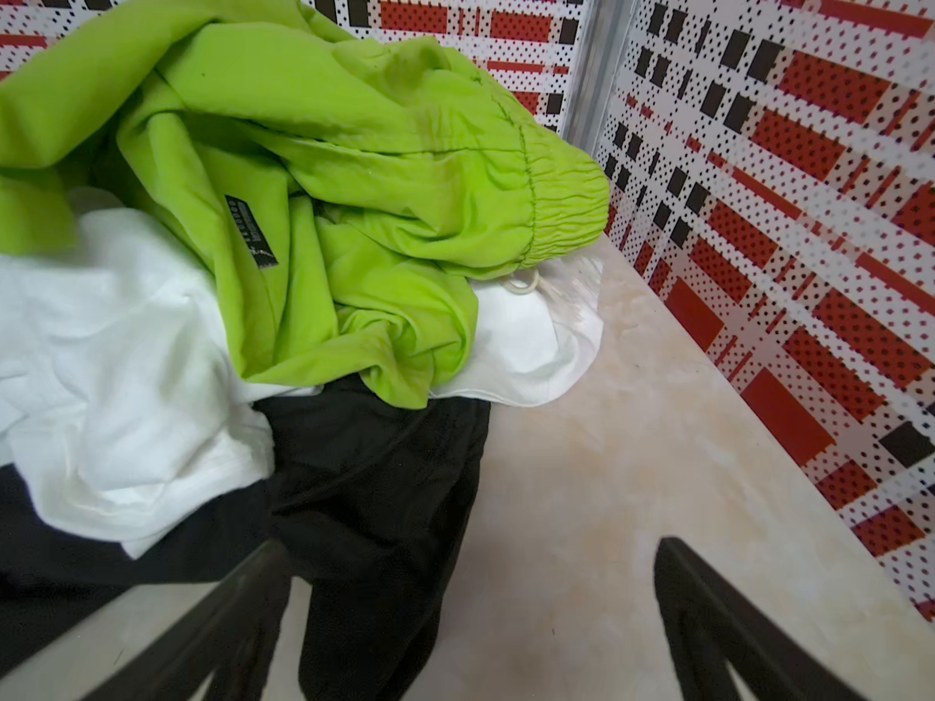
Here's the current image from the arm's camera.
Operator: What about the black garment @ x=382, y=485, within 20 cm of the jaw tips? Yes or no?
Robot: yes
